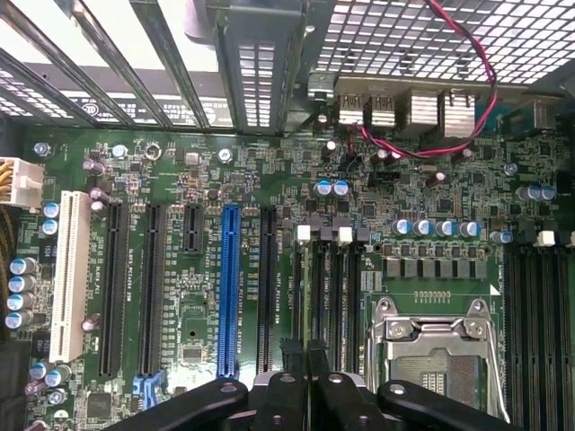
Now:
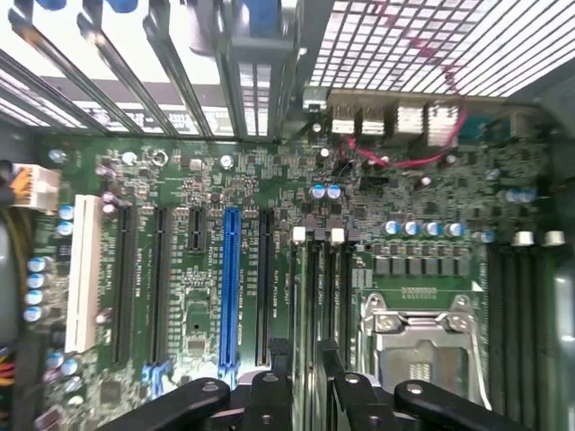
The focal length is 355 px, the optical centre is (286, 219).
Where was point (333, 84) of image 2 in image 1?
[342, 70]
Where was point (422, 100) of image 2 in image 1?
[438, 87]
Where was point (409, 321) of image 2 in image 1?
[422, 327]
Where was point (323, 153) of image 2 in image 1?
[330, 146]
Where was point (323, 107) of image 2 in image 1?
[330, 95]
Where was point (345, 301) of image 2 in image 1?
[353, 305]
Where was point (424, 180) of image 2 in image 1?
[439, 176]
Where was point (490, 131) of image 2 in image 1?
[508, 123]
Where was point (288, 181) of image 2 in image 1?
[292, 177]
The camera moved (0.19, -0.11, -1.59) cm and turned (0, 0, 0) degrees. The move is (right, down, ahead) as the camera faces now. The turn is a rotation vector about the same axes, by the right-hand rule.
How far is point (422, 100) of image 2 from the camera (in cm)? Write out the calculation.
In image 1: (438, 87)
Lens distortion: small
Corrected for the turn = (438, 87) rotated by (0, 0, 0) degrees = (438, 87)
Parallax in x = 438 - 422 = 16 px
Pixels from centre = 438 - 286 = 152 px
Depth = (focal length · move right - pixels from centre · move ahead) / parallax = (355 · 0.19 - 152 · (-1.59)) / 16 = (67.45 - (-241.68)) / 16 = 309.13 / 16 = 19.3 cm
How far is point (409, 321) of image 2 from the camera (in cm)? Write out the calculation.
In image 1: (422, 327)
Lens distortion: small
Corrected for the turn = (422, 327) rotated by (0, 0, 0) degrees = (422, 327)
Parallax in x = 422 - 409 = 13 px
Pixels from centre = 422 - 286 = 136 px
Depth = (focal length · move right - pixels from centre · move ahead) / parallax = (355 · 0.19 - 136 · (-1.59)) / 13 = (67.45 - (-216.24)) / 13 = 283.69 / 13 = 21.8 cm
